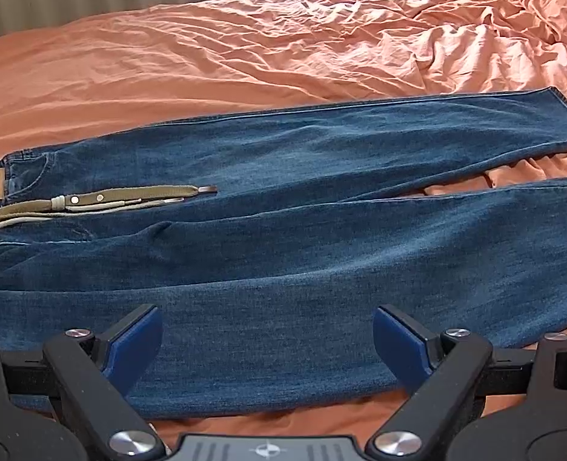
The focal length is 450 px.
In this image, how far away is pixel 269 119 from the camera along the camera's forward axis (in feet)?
1.989

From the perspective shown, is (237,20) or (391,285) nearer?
(391,285)

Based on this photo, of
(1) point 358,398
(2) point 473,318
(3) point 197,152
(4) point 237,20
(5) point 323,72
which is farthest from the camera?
(4) point 237,20

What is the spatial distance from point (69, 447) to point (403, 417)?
0.176ft

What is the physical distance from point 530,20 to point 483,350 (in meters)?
1.187

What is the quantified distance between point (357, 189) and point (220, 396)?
27.5cm

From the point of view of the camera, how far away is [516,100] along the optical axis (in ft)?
2.155

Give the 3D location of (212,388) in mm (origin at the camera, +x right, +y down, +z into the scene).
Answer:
(-51, 116, 315)

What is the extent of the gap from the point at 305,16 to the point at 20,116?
2.228 feet

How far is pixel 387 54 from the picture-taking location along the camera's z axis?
2.605ft

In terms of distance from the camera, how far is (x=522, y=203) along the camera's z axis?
1.487 ft

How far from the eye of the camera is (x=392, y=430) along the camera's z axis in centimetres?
6.6

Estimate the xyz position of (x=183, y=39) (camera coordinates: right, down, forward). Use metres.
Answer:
(-0.206, -0.396, 0.861)

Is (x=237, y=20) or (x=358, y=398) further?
(x=237, y=20)

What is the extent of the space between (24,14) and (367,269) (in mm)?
1701

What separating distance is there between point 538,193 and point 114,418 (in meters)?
0.517

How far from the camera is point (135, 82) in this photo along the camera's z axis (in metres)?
0.710

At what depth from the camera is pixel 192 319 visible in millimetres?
350

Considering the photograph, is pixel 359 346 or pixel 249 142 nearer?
pixel 359 346

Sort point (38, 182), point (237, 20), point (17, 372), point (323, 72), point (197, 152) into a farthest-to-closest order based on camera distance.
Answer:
point (237, 20)
point (323, 72)
point (197, 152)
point (38, 182)
point (17, 372)

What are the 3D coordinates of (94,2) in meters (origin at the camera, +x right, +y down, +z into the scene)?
(-0.720, -0.867, 1.456)

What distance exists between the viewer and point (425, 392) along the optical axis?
7.7 centimetres

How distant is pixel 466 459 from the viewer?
56mm
